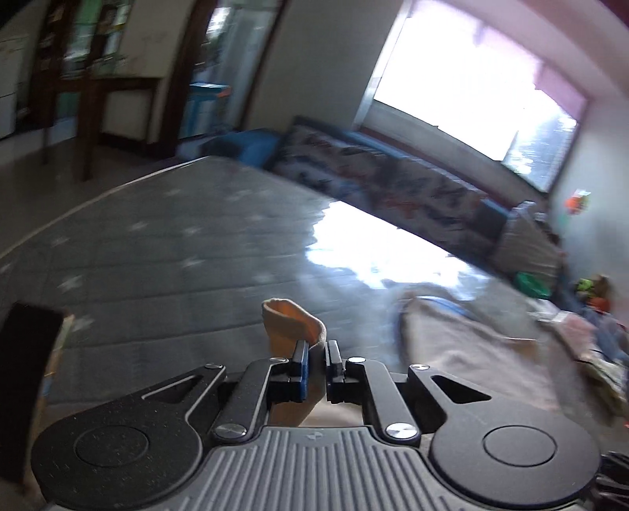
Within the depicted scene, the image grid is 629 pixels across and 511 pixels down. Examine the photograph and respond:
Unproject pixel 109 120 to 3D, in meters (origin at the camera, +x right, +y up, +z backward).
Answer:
(-2.000, 1.509, -1.981)

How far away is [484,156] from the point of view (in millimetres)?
2199

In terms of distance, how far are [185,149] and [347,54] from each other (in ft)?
6.01

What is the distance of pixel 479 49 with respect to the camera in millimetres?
1776

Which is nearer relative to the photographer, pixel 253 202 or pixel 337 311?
pixel 337 311

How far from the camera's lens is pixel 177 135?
2.24 metres

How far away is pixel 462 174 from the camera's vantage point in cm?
215.7

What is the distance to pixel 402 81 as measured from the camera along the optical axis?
2.15 metres

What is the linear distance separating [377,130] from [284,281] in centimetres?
209.1

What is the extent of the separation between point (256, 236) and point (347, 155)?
58.71 inches

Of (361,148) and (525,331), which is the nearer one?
(525,331)

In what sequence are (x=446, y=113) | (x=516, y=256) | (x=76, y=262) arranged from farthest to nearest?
(x=446, y=113) > (x=516, y=256) > (x=76, y=262)

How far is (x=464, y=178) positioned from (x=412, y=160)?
797 mm

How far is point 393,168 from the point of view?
1.74 m

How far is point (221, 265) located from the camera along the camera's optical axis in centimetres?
33.8

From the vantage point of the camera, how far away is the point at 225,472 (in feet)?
0.15

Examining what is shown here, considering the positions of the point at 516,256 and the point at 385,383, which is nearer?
the point at 385,383

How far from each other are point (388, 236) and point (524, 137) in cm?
275.3

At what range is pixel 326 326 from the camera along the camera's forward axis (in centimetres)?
31.6

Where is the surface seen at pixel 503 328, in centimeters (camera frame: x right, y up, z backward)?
(34.2, -9.5, -45.4)

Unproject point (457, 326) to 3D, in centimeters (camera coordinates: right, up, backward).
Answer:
(21.3, -7.5, -40.3)

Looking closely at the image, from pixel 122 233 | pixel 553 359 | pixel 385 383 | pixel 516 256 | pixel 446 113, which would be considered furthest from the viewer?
pixel 446 113

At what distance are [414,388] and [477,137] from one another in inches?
116.43
